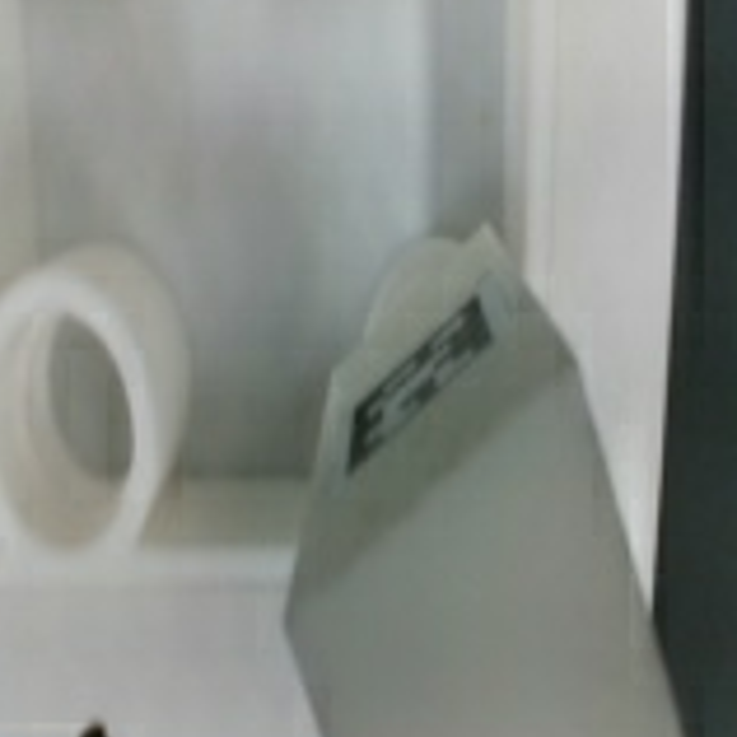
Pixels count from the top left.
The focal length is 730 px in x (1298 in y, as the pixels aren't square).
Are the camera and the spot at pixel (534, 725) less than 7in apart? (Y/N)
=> Y.
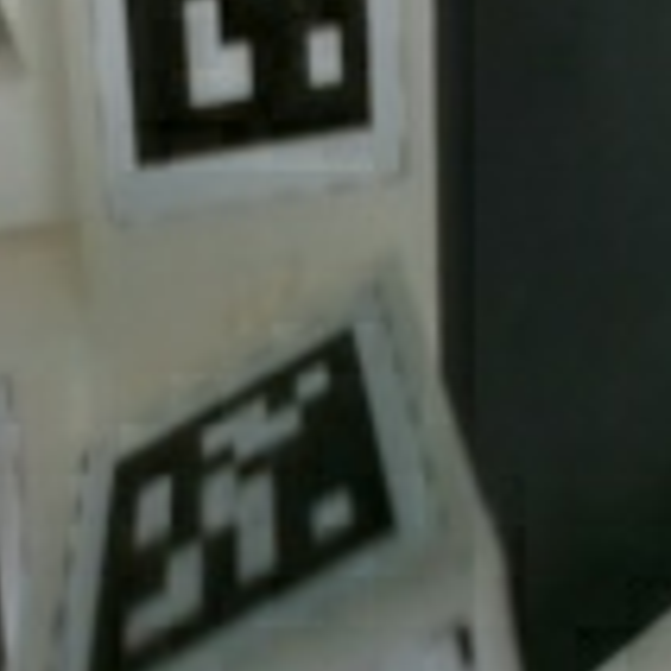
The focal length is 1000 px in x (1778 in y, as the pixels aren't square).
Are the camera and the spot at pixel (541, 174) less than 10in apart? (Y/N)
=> Y.
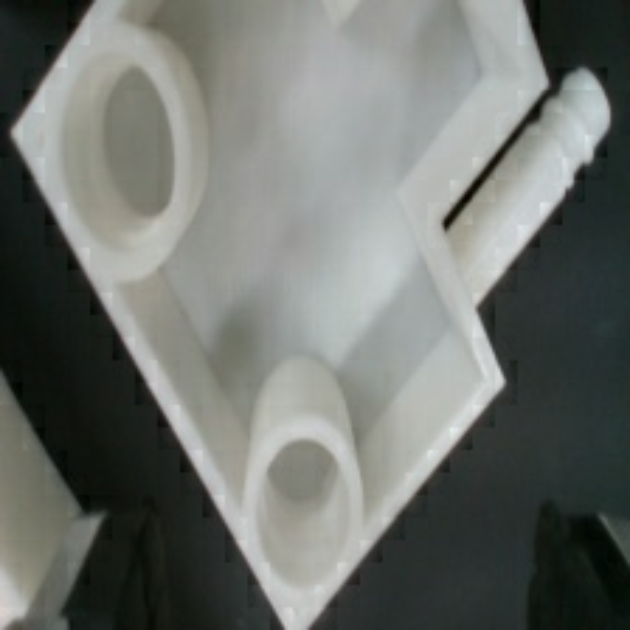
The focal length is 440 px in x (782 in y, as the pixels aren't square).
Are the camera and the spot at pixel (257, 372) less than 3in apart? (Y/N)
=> N.
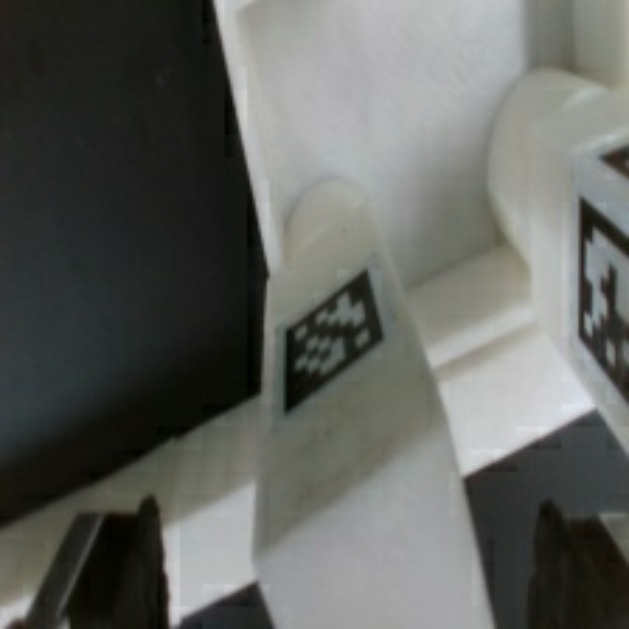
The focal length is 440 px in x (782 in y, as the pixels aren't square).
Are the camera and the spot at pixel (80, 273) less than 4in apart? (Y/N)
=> N.
